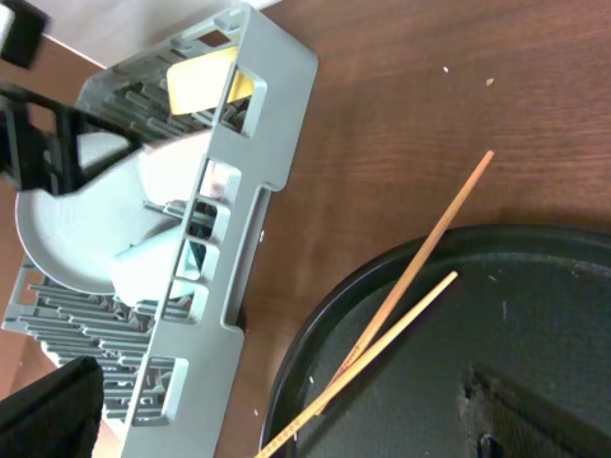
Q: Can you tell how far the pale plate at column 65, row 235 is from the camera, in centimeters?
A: 44.7 cm.
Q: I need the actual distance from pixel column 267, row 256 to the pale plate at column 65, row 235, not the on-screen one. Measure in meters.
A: 0.232 m.
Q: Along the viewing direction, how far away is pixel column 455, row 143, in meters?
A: 0.334 m.
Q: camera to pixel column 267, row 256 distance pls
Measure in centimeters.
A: 43.5 cm.
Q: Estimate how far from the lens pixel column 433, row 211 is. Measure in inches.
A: 13.0 in.
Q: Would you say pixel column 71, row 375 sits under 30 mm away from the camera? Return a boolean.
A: False
